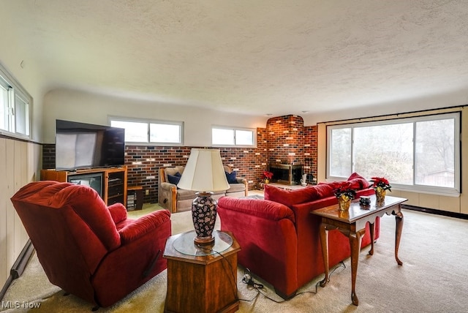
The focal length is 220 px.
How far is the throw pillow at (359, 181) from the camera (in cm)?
276.8
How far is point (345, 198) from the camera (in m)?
1.94
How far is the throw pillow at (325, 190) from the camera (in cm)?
222.7
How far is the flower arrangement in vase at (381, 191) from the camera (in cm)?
239.1
